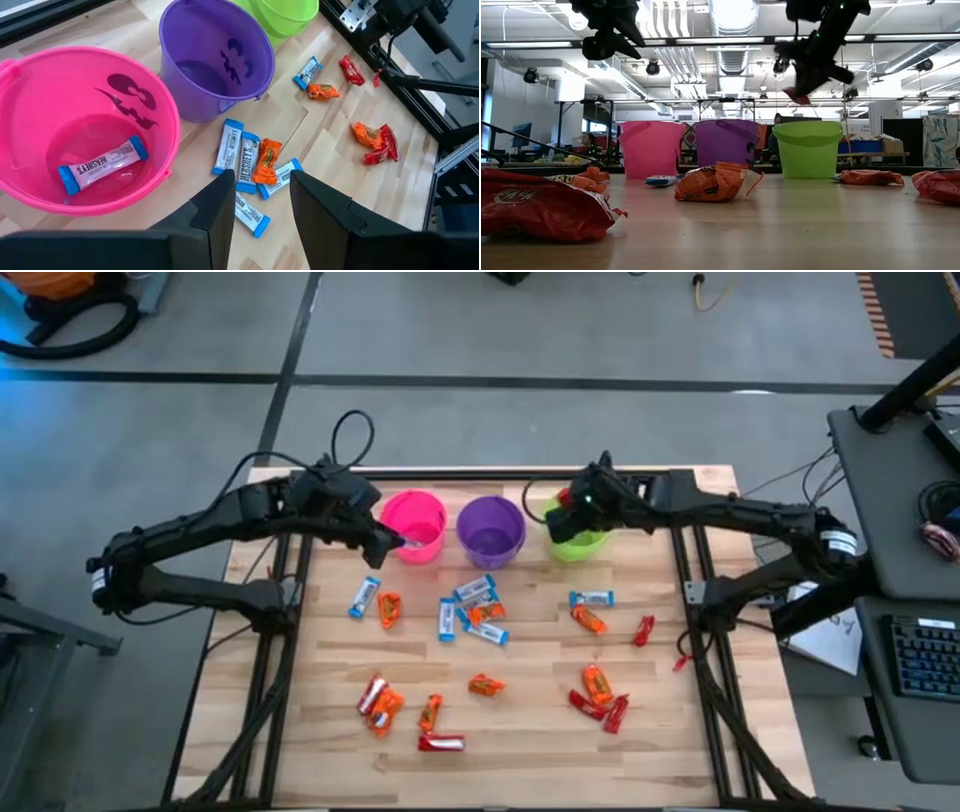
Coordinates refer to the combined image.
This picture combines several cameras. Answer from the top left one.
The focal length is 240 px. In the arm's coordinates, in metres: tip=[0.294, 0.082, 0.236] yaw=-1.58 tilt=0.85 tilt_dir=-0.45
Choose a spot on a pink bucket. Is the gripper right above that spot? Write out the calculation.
Pink bucket: pixel (45, 119)
Spot straight below the gripper: (168, 218)
Error right in the image ≈ -0.145 m
Error up in the image ≈ 0.090 m
Image right, in the arm's axes = (cos(yaw), sin(yaw)) = (cos(-1.58), sin(-1.58)) = (-0.009, -1.000)
Image up, in the arm's axes = (-sin(yaw), cos(yaw)) = (1.000, -0.009)
Move = error right * image right + error up * image up = -0.145 * (-0.009, -1.000) + 0.090 * (1.000, -0.009) = (0.091, 0.144) m
Goal = tip + move = (0.294, 0.082) + (0.091, 0.144) = (0.385, 0.226) m
Length of the move = sqrt(0.091^2 + 0.144^2) = 0.170 m
Lined up (within 0.02 m)? 0.170 >= 0.02, so no
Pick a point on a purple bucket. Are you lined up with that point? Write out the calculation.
Purple bucket: pixel (217, 60)
Spot straight below the gripper: (168, 218)
Error right in the image ≈ 0.044 m
Error up in the image ≈ 0.241 m
Image right, in the arm's axes = (cos(yaw), sin(yaw)) = (cos(-1.58), sin(-1.58)) = (-0.009, -1.000)
Image up, in the arm's axes = (-sin(yaw), cos(yaw)) = (1.000, -0.009)
Move = error right * image right + error up * image up = 0.044 * (-0.009, -1.000) + 0.241 * (1.000, -0.009) = (0.241, -0.046) m
Goal = tip + move = (0.294, 0.082) + (0.241, -0.046) = (0.535, 0.036) m
Length of the move = sqrt(0.241^2 + (-0.046)^2) = 0.245 m
Lined up (within 0.02 m)? 0.245 >= 0.02, so no
